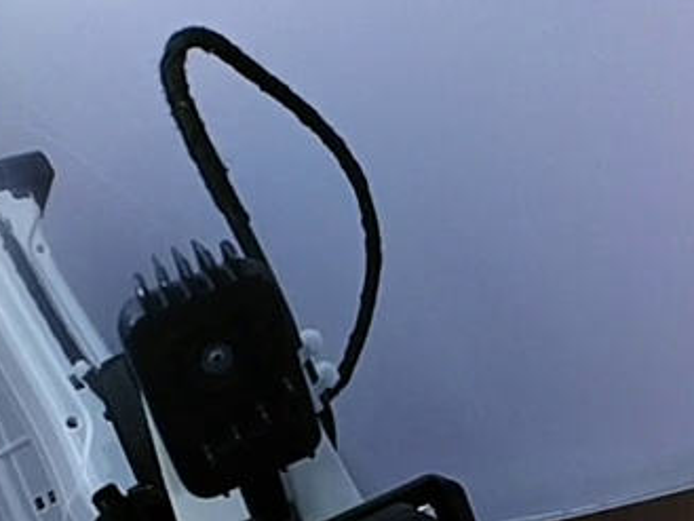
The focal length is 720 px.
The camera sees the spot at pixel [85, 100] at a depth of 56.5 cm.
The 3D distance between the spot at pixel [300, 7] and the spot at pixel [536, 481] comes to 54.1 cm.
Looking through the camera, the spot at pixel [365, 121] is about 61.2 cm away.
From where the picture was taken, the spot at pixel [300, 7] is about 57.8 cm away.
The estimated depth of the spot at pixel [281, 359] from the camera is 15.5 cm.
